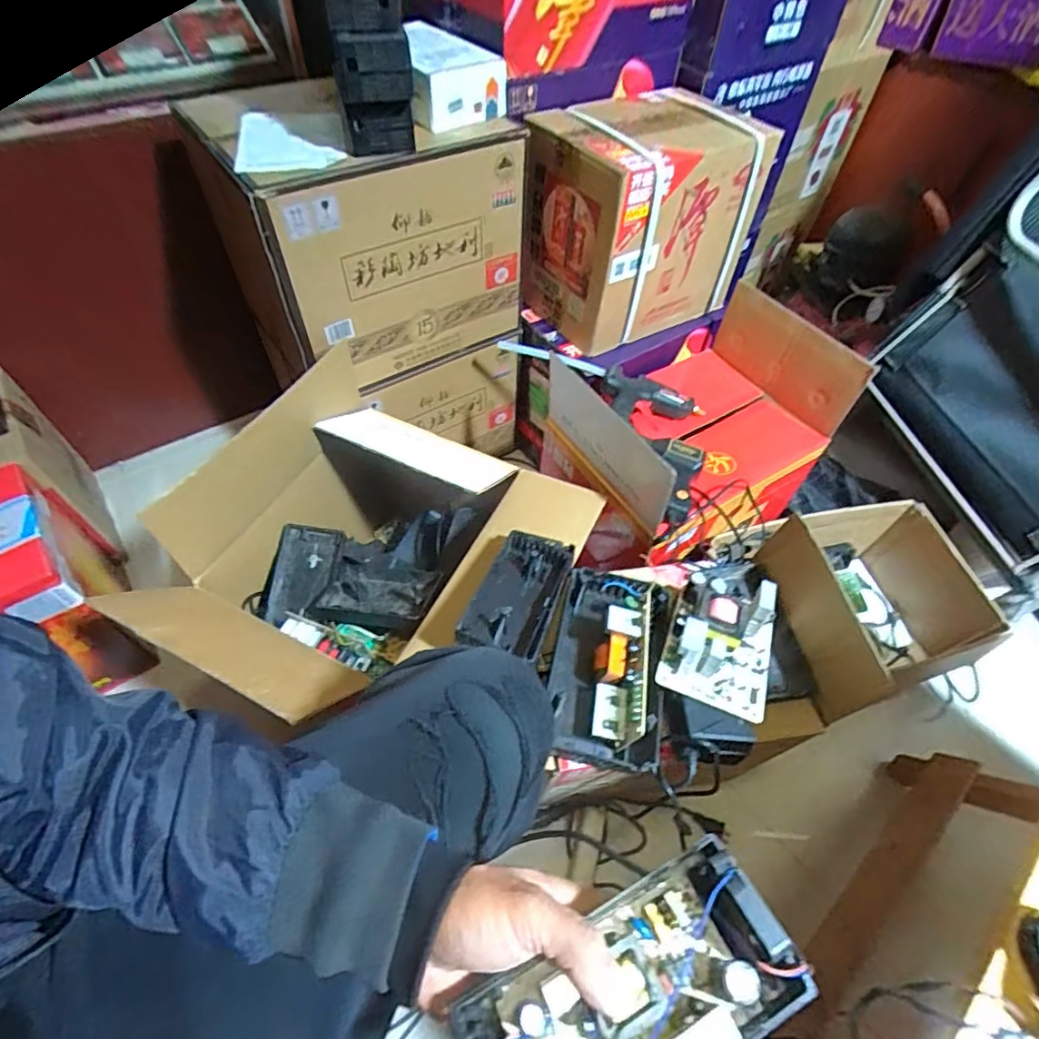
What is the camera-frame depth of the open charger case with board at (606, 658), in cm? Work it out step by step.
Edge pixels: (610, 573), (599, 767)
True size across the view: about 22.2 cm
Apparent size = sqrt((610 - 599)^2 + (767 - 573)^2) = 194 px
Focal length: about 550 px
Depth = focal length * true size / apparent size = 550 * 22.2 / 194 = 62.9 cm
